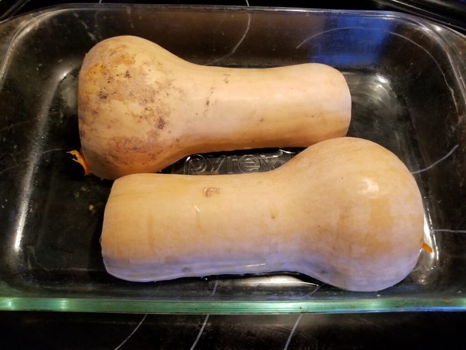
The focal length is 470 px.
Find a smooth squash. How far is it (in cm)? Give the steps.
Location: (273, 221)
Edges: (103, 230), (420, 212)
Apparent size = √((420 - 103)² + (230 - 212)²) = 318 px
Real size ≈ 22.0 cm
Distance from the camera = focal length · real size / apparent size = 470 · 22.0 / 318 = 32.5 cm
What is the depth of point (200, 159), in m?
0.401
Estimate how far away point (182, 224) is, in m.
0.323
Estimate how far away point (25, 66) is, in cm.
40.0
